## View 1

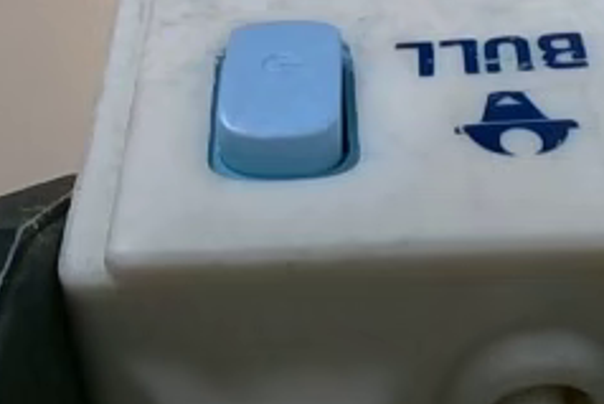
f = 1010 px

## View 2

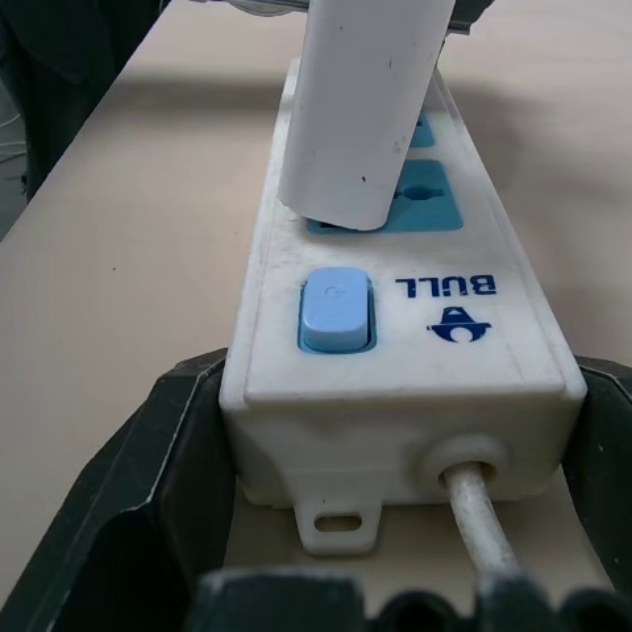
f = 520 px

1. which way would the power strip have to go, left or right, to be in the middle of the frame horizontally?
left
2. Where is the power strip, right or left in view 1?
right
